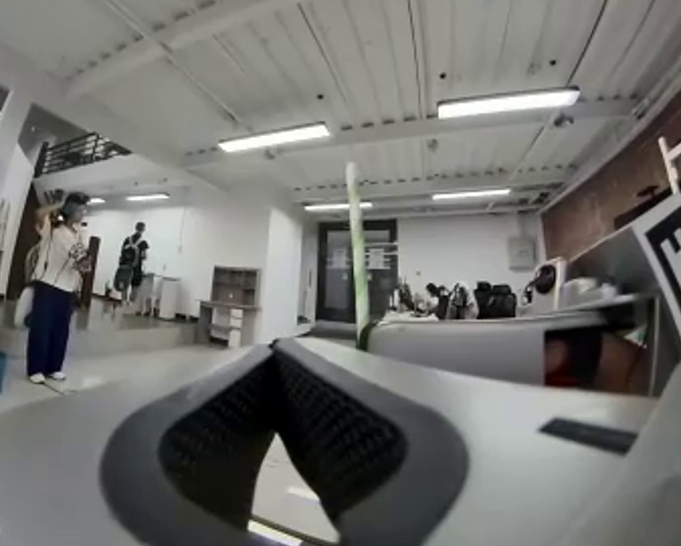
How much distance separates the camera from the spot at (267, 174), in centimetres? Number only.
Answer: 427.6
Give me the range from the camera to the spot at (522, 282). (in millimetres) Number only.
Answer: 5260
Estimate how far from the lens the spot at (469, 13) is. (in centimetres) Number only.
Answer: 149.2
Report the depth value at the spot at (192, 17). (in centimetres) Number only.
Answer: 131.5
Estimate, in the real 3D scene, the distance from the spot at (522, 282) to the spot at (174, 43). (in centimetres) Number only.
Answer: 592.8
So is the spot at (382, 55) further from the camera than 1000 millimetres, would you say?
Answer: yes
